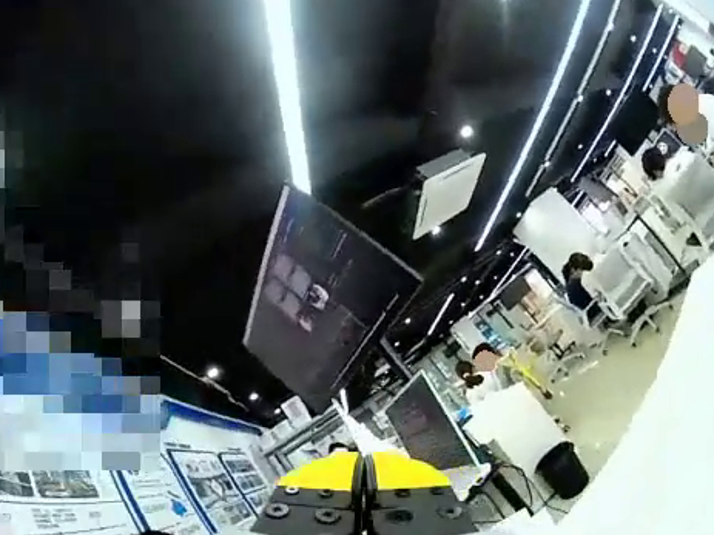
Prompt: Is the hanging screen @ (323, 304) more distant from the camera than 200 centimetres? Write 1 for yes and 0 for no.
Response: 0

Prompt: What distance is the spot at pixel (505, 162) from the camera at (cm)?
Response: 416.2 centimetres.

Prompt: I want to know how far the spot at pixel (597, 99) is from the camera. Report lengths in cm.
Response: 418.1 centimetres.

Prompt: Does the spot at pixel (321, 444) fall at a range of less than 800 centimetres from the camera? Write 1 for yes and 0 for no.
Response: 1

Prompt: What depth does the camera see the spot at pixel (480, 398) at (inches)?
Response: 97.4 inches.

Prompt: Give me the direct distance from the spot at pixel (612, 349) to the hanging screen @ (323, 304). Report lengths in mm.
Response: 3640 millimetres.

